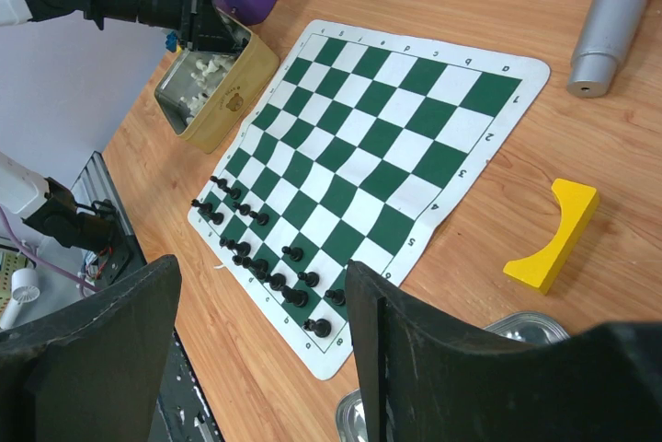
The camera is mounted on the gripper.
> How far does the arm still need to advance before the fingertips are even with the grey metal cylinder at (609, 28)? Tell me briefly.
7.8 inches.
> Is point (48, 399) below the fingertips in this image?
Yes.
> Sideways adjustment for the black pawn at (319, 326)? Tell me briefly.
Roughly 1.8 inches to the right.
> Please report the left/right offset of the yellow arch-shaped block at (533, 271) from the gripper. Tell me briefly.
Maybe 6.9 inches to the right.
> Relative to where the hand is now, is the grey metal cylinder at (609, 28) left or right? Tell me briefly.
That's right.
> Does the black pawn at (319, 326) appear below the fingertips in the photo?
Yes.
